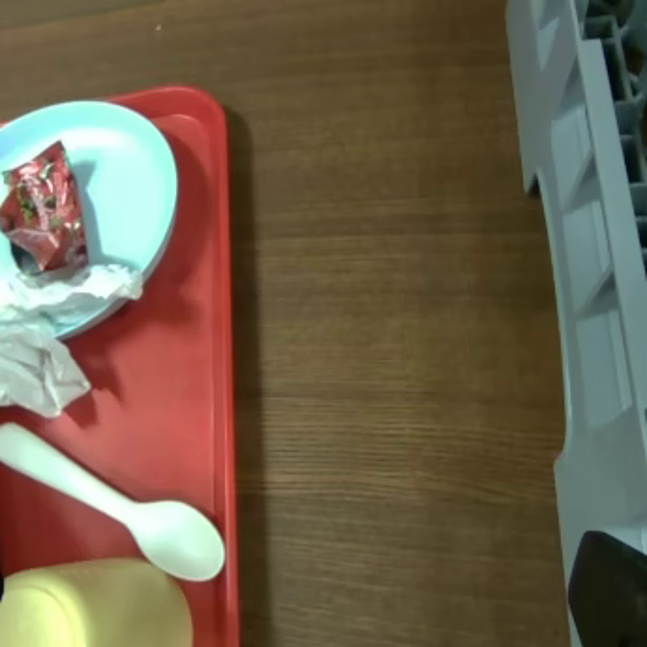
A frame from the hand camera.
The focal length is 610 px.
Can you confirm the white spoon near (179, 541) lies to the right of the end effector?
No
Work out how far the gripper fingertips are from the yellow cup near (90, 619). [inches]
6 inches
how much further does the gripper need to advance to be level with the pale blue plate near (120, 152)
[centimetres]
35 centimetres
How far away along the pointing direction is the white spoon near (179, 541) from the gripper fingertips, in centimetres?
15 centimetres
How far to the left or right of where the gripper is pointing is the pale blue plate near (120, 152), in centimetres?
Left 11 centimetres
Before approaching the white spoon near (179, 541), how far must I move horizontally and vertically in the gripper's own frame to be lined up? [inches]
Left 2 inches, down 6 inches
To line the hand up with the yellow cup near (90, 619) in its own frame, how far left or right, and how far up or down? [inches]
Left 3 inches, down 5 inches
